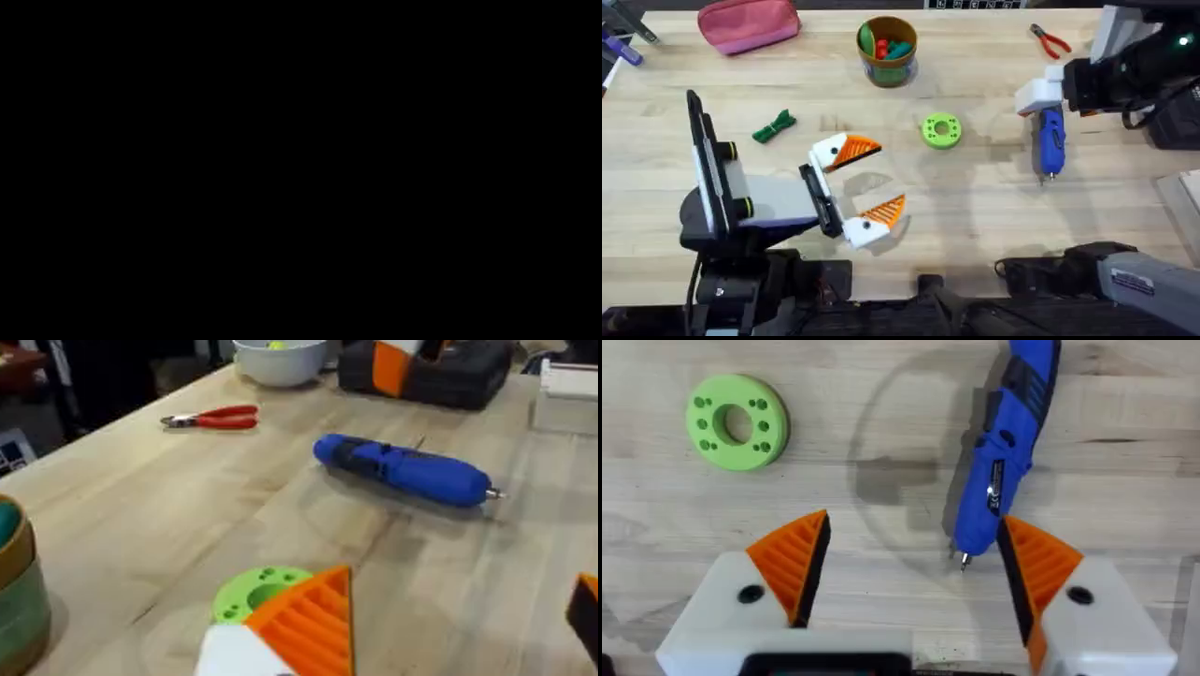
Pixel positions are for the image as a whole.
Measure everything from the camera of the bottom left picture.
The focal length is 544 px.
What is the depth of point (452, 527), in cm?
52.9
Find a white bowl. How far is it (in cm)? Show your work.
Pixel: (280, 354)
Endpoints: (235, 355), (326, 355)
Apparent span = 326 - 235 = 91 px
True span ≈ 14.0 cm
Depth = focal length × true span / apparent span = 544 × 14.0 / 91 = 83.7 cm
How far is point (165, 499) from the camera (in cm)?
58.9
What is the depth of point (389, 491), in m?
0.589
